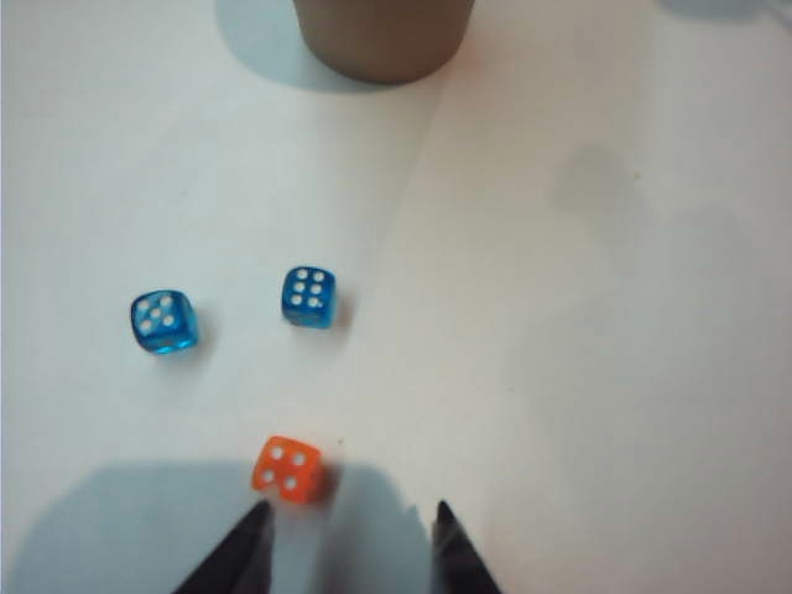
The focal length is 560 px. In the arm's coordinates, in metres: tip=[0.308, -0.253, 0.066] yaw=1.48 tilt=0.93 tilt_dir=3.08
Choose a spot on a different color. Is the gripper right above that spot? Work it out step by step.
Different color: at (288, 468)
Spot straight below the gripper: (369, 530)
Error right in the image ≈ -0.016 m
Error up in the image ≈ 0.012 m
Image right, in the arm's axes = (cos(yaw), sin(yaw)) = (cos(1.48), sin(1.48)) = (0.091, 0.996)
Image up, in the arm's axes = (-sin(yaw), cos(yaw)) = (-0.996, 0.091)
Move = error right × image right + error up × image up = -0.016 × (0.091, 0.996) + 0.012 × (-0.996, 0.091) = (-0.013, -0.015) m
New position = tip + move = (0.308, -0.253) + (-0.013, -0.015) = (0.295, -0.268) m
Length of the move = √((-0.013)² + (-0.015)²) = 0.01985 m
Lined up (within 0.02 m)? 0.01985 < 0.02, so yes
